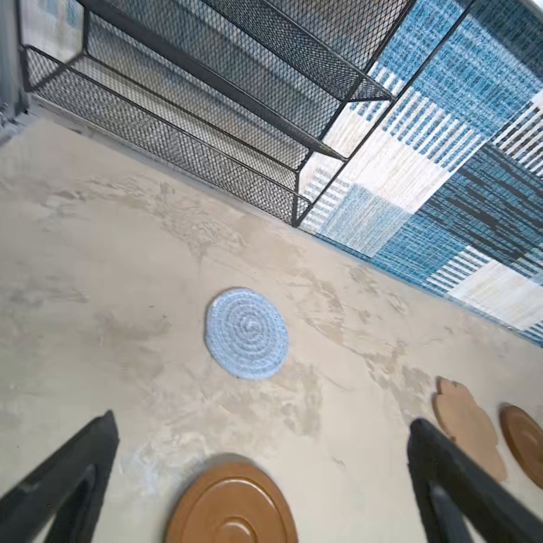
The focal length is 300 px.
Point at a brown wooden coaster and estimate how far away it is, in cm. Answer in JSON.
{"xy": [234, 506], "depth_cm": 24.5}
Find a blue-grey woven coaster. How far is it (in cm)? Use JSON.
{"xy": [246, 331], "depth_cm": 35.0}
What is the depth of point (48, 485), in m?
0.07
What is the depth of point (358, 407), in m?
0.37
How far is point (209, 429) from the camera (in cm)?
27.7
